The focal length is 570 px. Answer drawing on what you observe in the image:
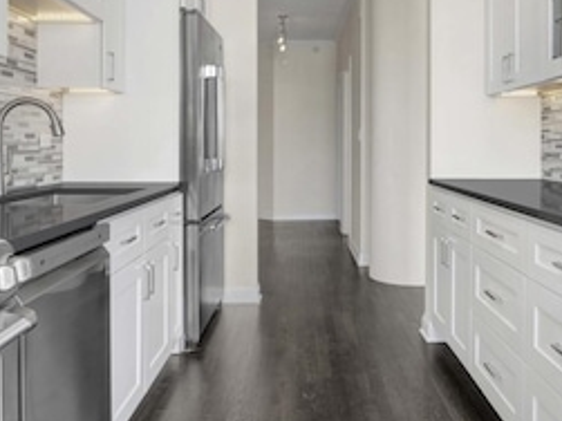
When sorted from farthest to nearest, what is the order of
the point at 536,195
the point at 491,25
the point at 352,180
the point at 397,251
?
1. the point at 352,180
2. the point at 397,251
3. the point at 491,25
4. the point at 536,195

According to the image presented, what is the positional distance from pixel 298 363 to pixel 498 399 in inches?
43.5

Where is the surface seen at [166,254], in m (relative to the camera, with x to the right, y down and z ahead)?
(-0.54, 0.19, 2.81)

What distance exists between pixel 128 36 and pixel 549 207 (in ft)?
7.27

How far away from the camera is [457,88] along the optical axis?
3.19 metres

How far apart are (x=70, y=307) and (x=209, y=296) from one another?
1.89 metres

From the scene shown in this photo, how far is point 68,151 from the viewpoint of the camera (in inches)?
118

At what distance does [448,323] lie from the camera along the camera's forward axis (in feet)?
9.75

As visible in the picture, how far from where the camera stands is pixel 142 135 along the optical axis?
3.00 metres

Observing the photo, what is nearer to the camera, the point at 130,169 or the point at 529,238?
the point at 529,238

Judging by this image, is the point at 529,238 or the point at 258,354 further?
the point at 258,354

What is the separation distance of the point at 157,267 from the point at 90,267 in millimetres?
910

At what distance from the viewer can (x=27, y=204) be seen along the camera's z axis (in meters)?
2.09

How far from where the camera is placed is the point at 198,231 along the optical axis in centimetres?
320

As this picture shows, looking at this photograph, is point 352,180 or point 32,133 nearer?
point 32,133

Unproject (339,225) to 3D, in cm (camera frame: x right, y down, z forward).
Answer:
(84, 17, 801)

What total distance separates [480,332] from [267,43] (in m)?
6.45

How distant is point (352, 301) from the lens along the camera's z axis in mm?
4245

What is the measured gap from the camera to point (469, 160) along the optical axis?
3221 millimetres

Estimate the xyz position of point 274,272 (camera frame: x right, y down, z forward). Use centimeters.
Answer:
(-4, 52, 522)

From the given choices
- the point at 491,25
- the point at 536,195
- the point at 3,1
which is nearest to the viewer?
the point at 3,1

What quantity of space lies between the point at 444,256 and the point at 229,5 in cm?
234

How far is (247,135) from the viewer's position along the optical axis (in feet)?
13.5
